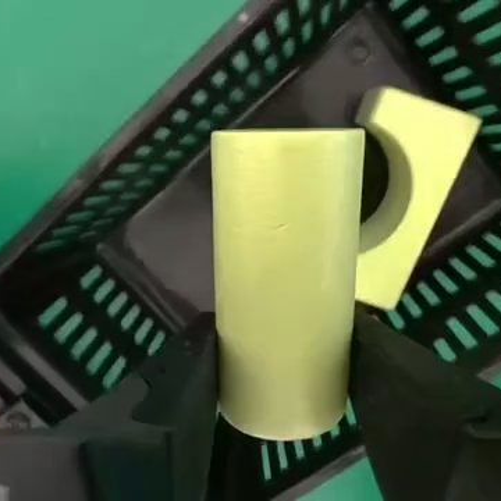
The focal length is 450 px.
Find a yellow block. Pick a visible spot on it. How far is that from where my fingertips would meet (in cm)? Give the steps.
Where the fingertips would meet: pixel (277, 333), depth ~ 11.0 cm
Yellow block: pixel (285, 173), depth ~ 7.8 cm
Forward = object depth - fingertip depth = 7.8 - 11.0 = -3.2 cm
Right of the fingertips ~ -0.2 cm
Down from the fingertips ~ -3.3 cm
Distance = sqrt(forward**2 + right**2 + down**2) = sqrt((-3.2)**2 + (-0.2)**2 + (-3.3)**2) = 4.6 cm
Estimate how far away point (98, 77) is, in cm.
16.6
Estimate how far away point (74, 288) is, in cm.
16.2
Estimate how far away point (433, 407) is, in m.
0.06
